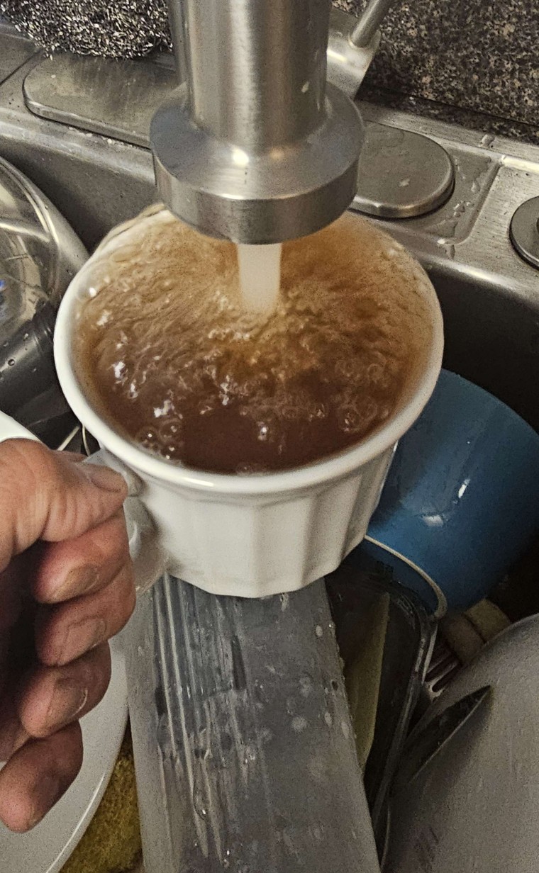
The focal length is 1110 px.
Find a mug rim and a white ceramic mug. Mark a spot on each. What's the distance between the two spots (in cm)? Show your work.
Mug rim: pixel (240, 481), depth ≈ 31.5 cm
White ceramic mug: pixel (253, 505), depth ≈ 33.1 cm
Gap across the image ≈ 0.9 cm
Depth gap = 33.1 − 31.5 = 1.6 cm
Total distance = √(gap across the image² + depth gap²) = √(0.9² + 1.6²) = 1.8 cm
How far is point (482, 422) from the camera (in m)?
0.417
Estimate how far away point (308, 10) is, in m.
0.237
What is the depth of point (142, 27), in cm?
47.5
